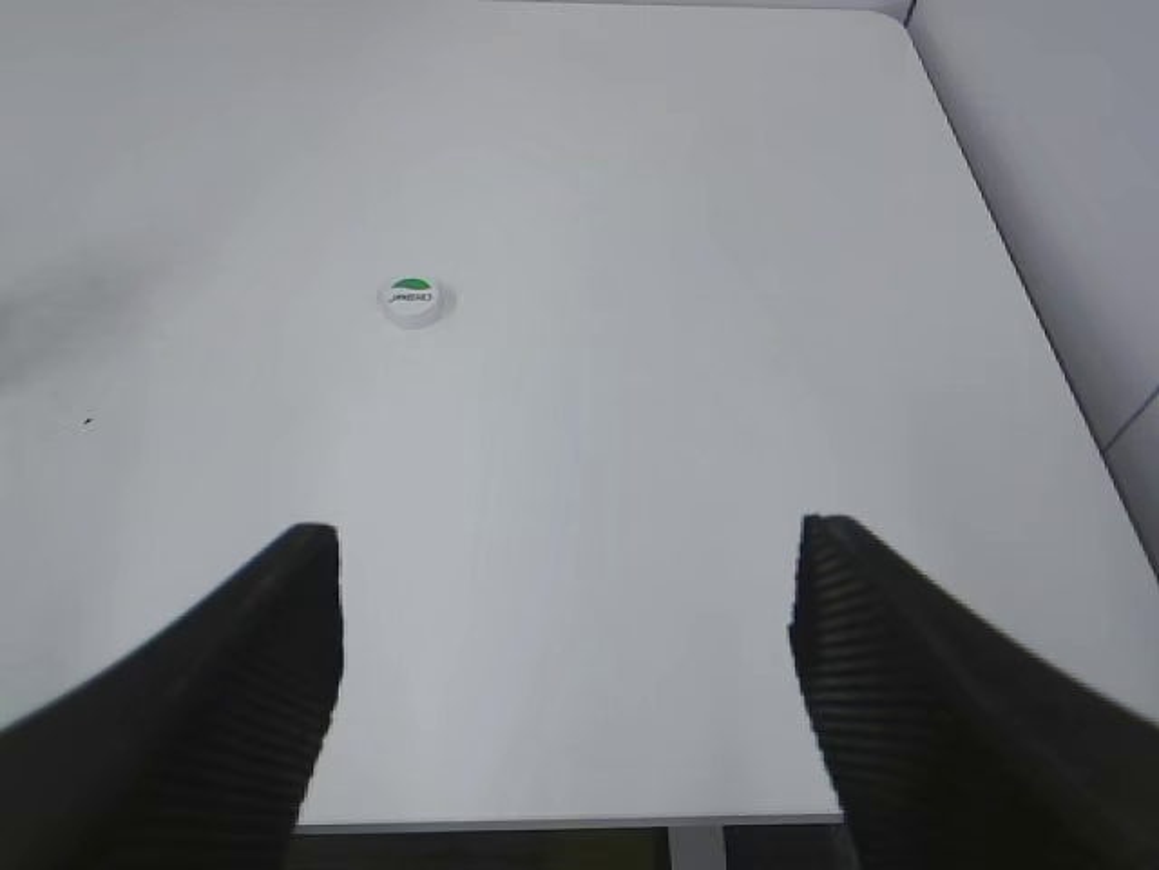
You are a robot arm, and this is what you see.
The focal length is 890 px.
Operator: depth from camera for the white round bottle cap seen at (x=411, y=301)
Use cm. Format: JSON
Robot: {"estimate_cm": 48}
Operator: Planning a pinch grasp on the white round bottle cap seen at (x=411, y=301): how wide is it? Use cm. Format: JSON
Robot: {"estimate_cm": 3}
